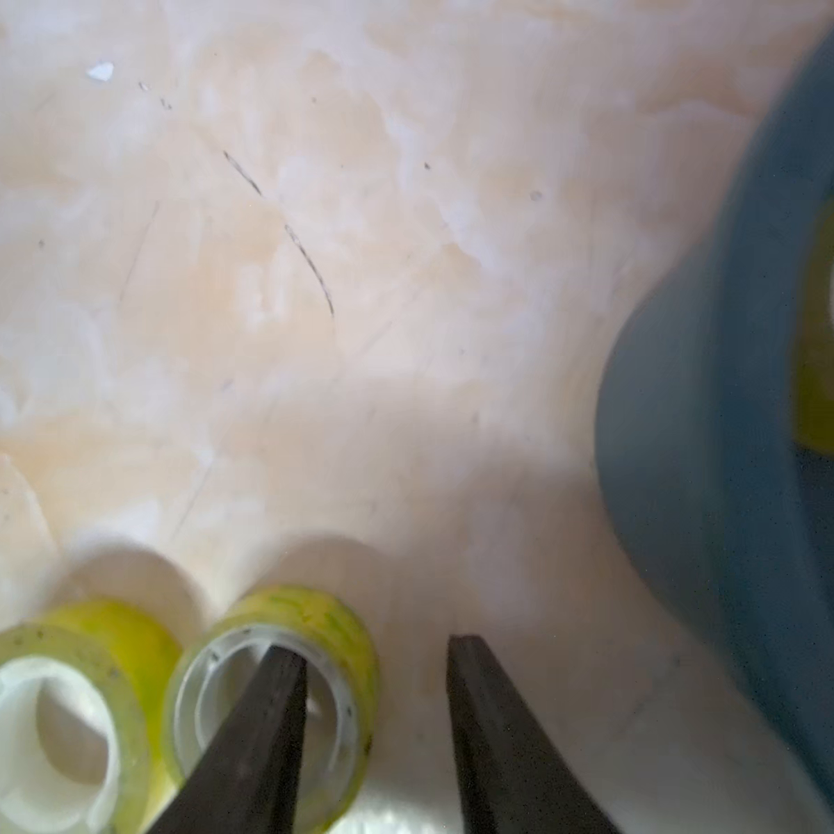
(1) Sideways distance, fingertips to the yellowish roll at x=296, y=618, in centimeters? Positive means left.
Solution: +1.4
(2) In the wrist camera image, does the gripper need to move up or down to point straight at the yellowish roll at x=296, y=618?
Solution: up
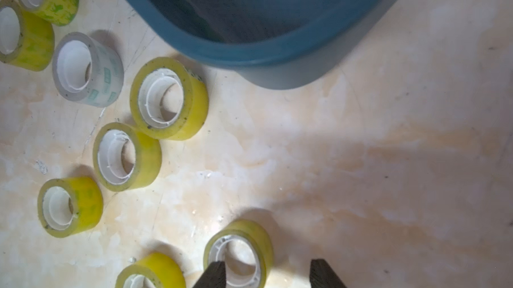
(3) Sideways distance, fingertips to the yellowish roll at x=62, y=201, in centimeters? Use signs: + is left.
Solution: +17.5
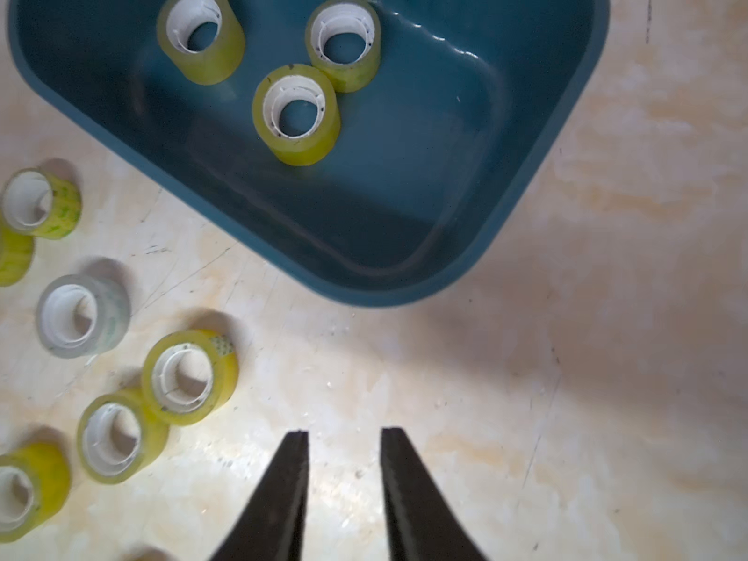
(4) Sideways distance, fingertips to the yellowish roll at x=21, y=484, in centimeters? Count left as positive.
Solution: +20.0
